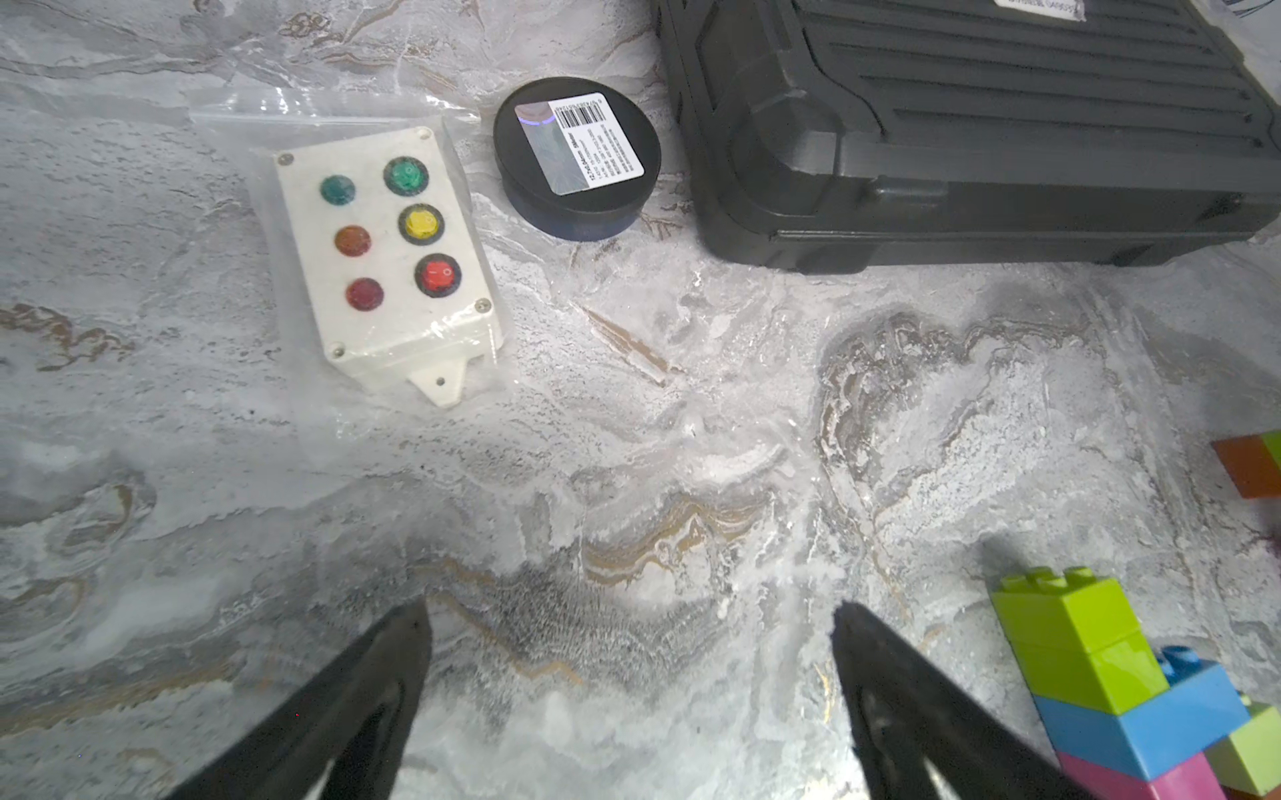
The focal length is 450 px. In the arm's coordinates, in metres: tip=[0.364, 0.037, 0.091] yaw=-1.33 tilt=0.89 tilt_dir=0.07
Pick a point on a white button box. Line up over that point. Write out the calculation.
White button box: pixel (385, 249)
Where the gripper would land: (588, 611)
Gap right in the image ≈ -0.082 m
Gap up in the image ≈ 0.114 m
Image right, in the arm's axes = (cos(yaw), sin(yaw)) = (cos(-1.33), sin(-1.33)) = (0.238, -0.971)
Image up, in the arm's axes = (-sin(yaw), cos(yaw)) = (0.971, 0.238)
Move = gap right × image right + gap up × image up = -0.082 × (0.238, -0.971) + 0.114 × (0.971, 0.238) = (0.091, 0.107) m
Target = tip + move = (0.364, 0.037) + (0.091, 0.107) = (0.455, 0.144) m
Length of the move = √(0.091² + 0.107²) = 0.140 m
Lined up before moving (within 0.02 m)? 0.140 ≥ 0.02, so no
